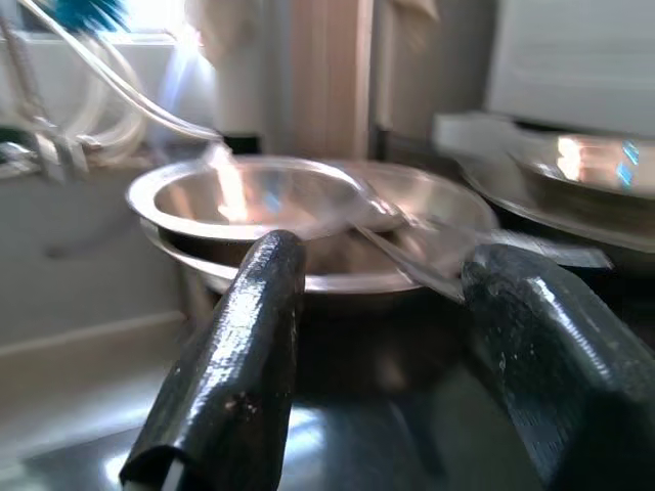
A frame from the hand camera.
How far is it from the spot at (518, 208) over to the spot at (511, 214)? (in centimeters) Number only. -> 0.7
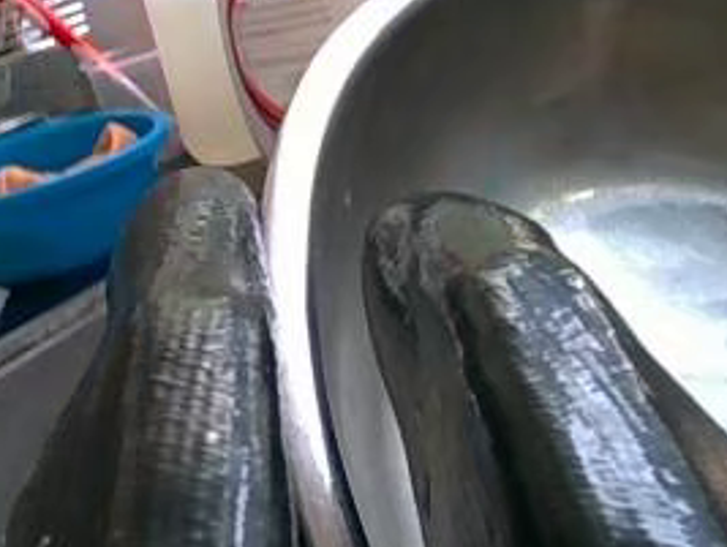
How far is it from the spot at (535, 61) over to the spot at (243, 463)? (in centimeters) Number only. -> 11.3
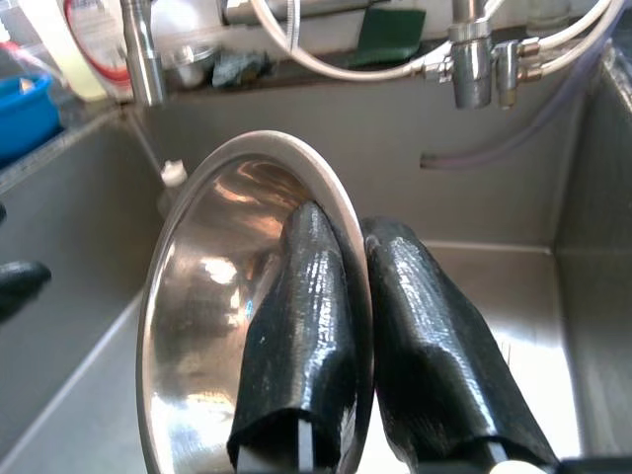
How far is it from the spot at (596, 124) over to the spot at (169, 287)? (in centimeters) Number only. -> 31.9
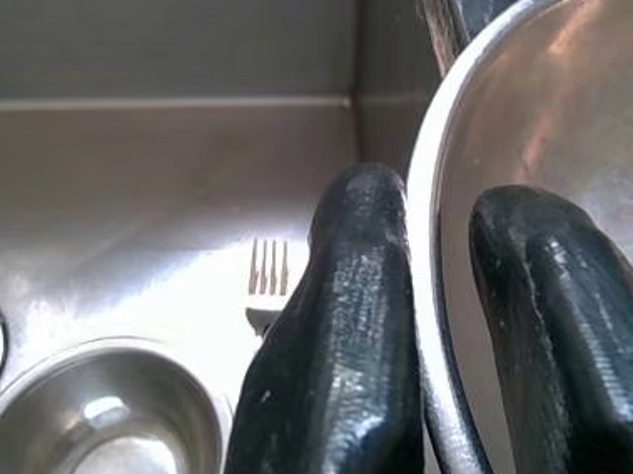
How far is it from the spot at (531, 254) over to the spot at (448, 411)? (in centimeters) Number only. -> 1.9
